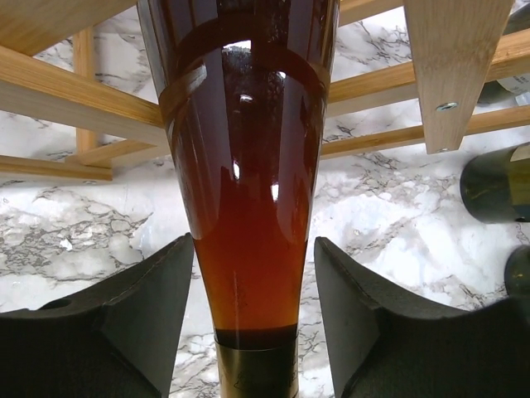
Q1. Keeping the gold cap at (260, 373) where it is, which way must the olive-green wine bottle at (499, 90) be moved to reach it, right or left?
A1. left

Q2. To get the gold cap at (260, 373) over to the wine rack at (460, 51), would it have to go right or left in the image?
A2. right

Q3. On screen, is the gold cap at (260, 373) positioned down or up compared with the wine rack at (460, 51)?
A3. down

